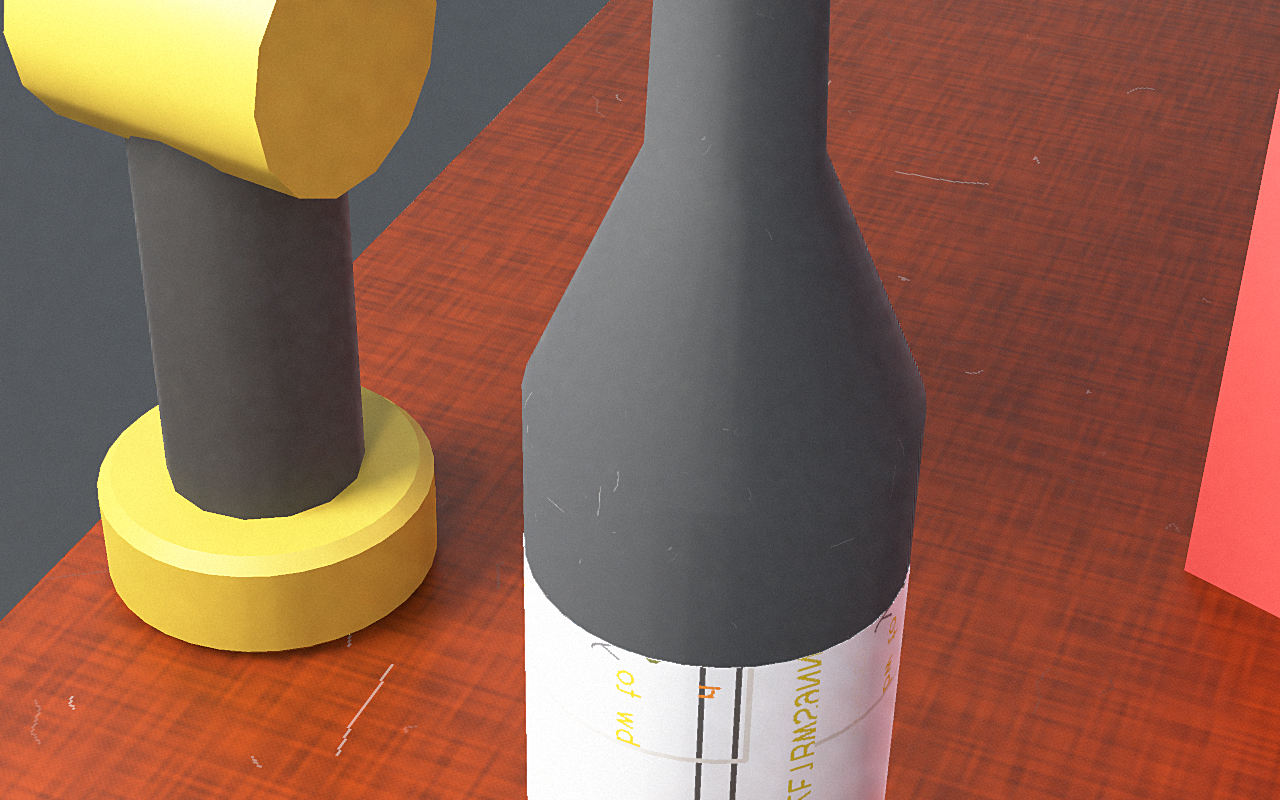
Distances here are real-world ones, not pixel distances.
measured distance the point at (628, 790) to the point at (1065, 540):
28.3 cm
camera-nearest of the point at (1065, 540) and the point at (787, 734):
The point at (787, 734)
the point at (346, 718) → the point at (133, 426) length:
11.5 cm
